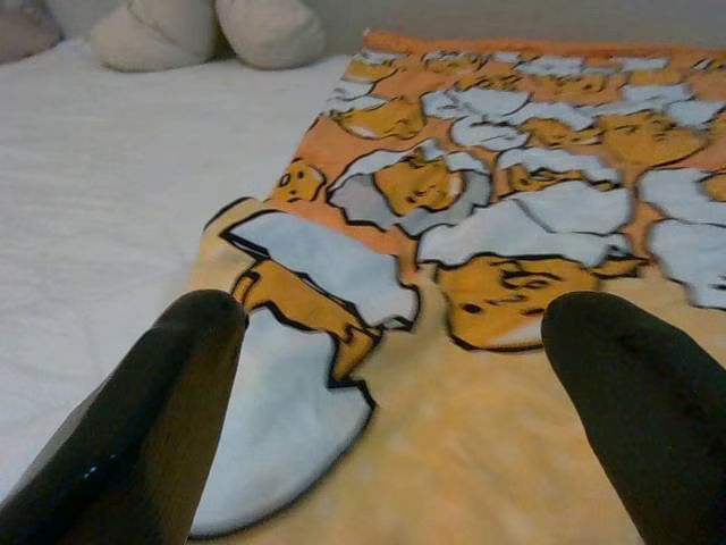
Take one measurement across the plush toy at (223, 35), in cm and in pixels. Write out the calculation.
True size ~ 46.0 cm
Edges: (91, 35), (323, 35)
Size in pixels = 323 - 91 = 232 px
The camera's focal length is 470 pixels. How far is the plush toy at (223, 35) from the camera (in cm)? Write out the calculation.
Distance from the camera = focal length * true size / size in pixels = 470 * 46.0 / 232 = 93.2 cm
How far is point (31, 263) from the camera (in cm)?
40.4
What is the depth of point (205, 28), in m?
0.929
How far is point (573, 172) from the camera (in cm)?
51.0
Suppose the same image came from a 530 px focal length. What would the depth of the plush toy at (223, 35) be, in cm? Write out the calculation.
Distance from the camera = focal length * true size / size in pixels = 530 * 46.0 / 232 = 105.1 cm
